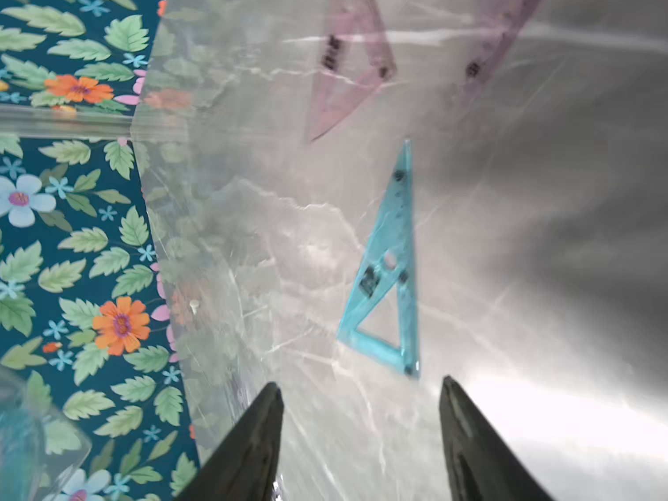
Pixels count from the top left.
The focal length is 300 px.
[request] How much farther forward along the approach axis is the blue triangle @ <387, 267> than the fingertips? Answer in cm. Leave out the unit.
[reply] 7.6
[request] I need to center on the blue triangle @ <387, 267>. Shift left or right?
[reply] right
